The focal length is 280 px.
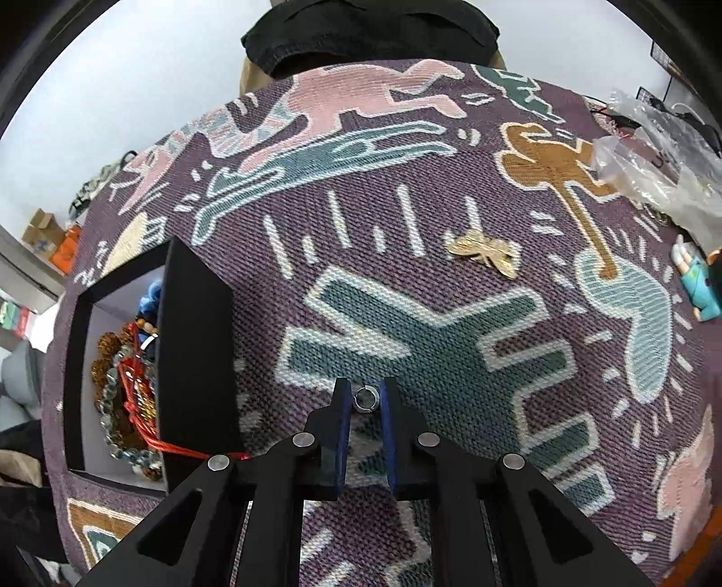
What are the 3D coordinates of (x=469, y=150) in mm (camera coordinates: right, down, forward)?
(87, -134, 187)

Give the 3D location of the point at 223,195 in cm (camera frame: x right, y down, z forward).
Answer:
(-11.9, -10.0, 19.9)

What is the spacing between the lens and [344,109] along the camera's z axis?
0.234 metres

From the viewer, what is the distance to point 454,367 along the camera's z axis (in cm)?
12.7

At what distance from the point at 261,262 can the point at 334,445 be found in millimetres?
125

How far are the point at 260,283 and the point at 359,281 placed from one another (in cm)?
6.0

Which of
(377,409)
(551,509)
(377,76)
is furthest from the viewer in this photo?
(377,76)

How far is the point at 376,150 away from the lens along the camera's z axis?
196 millimetres

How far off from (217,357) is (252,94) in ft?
0.998

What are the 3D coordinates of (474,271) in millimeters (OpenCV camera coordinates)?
(62, -24, 146)

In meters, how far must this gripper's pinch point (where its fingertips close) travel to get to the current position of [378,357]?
0.016

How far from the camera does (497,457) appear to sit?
0.350 ft

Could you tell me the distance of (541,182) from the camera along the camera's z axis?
0.553 ft

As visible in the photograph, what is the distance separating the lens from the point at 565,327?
126 mm

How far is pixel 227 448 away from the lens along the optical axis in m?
0.107

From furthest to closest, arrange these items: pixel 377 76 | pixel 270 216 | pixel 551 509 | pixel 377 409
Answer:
pixel 377 76
pixel 270 216
pixel 377 409
pixel 551 509

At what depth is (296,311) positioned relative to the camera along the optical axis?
0.484ft

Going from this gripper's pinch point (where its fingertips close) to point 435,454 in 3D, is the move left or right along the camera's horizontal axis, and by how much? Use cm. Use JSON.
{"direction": "right", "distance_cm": 2.1}

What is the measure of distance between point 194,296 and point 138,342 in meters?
0.046

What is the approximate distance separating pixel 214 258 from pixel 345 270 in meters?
0.098

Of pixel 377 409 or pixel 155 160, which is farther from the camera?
pixel 155 160

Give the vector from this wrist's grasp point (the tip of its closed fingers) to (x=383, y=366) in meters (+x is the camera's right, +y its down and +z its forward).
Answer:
(0.010, -0.010, 0.000)

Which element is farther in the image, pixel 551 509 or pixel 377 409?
pixel 377 409

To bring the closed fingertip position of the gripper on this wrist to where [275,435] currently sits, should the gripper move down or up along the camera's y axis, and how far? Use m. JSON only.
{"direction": "down", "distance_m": 0.025}

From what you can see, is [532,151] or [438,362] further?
[532,151]

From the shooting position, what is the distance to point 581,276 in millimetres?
136

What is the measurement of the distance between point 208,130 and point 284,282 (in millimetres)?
264
